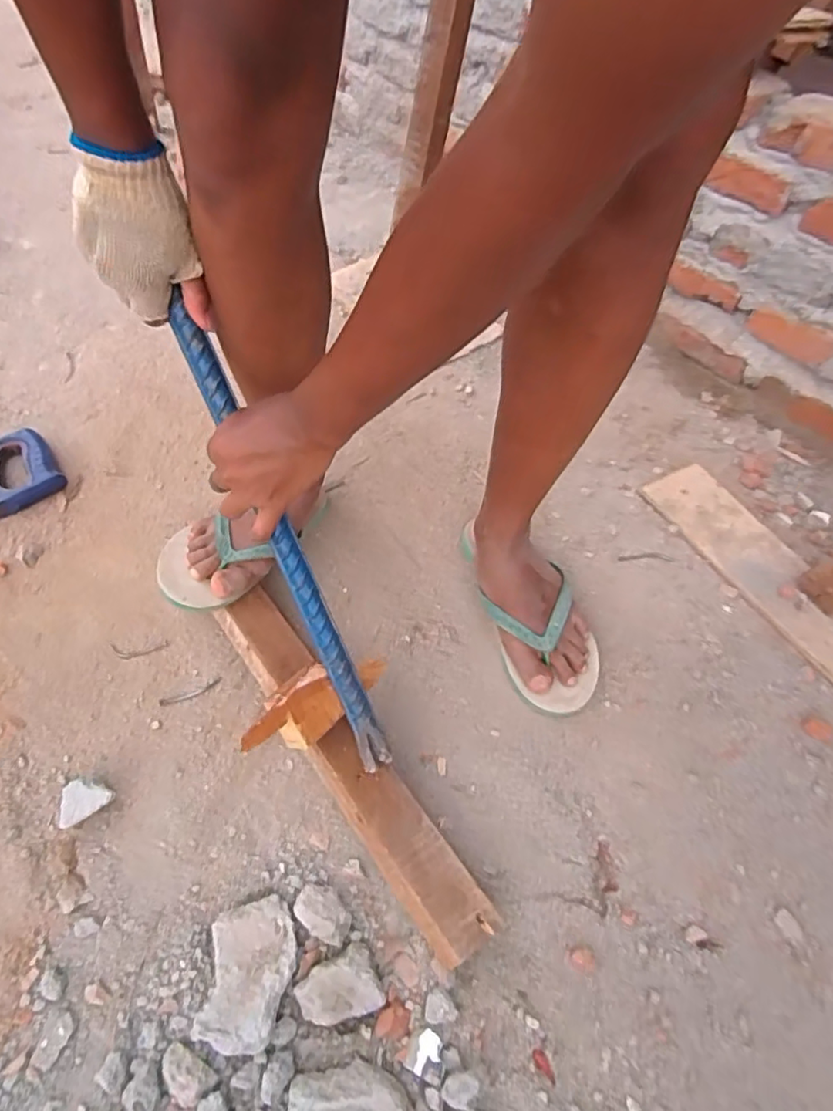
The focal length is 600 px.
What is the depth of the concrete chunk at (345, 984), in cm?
49.4
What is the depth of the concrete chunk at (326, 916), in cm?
53.2
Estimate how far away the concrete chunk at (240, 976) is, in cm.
49.7
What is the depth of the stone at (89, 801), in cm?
57.8
